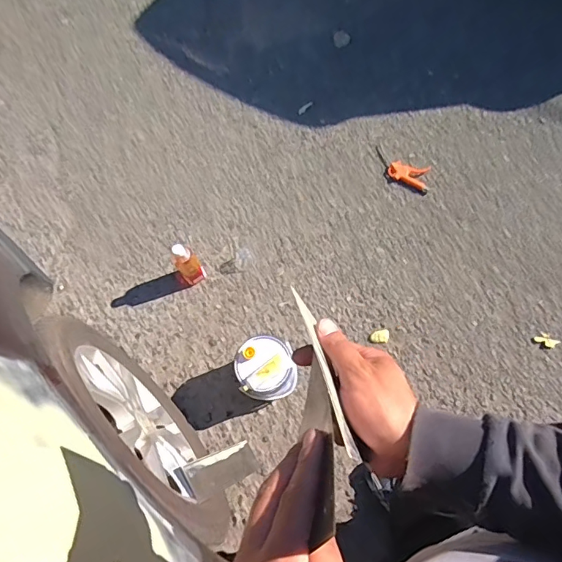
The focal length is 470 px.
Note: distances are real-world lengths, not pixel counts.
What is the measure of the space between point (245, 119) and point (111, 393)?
3.755ft

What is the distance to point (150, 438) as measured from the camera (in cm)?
103.2

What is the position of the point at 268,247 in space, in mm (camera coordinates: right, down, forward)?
(-36, -111, 1575)

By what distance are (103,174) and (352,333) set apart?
104.7 cm

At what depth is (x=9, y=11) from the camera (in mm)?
2092

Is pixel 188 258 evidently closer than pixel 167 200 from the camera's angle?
Yes

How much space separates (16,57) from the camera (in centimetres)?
199.8

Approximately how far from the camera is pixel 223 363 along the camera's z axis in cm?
145.0

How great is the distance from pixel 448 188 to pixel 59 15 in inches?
67.49

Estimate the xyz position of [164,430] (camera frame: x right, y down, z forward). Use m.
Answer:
(-0.285, 0.376, 1.206)

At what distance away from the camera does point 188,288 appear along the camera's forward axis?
1.557m

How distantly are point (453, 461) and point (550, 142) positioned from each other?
166.2cm

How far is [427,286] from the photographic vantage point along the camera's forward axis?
146.5 cm

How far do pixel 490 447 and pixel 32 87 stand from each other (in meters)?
2.110

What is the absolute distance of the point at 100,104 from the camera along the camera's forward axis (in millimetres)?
1862

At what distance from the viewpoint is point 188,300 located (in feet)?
5.040

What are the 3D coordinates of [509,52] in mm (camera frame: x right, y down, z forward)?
(899, -897, 1779)

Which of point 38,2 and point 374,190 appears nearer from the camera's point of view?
point 374,190

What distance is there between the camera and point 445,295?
1448 mm

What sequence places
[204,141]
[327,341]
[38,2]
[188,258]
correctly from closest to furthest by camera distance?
[327,341] < [188,258] < [204,141] < [38,2]

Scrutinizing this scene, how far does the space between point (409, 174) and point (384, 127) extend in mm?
230

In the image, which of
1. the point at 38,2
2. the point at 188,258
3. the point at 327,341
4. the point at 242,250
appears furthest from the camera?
the point at 38,2
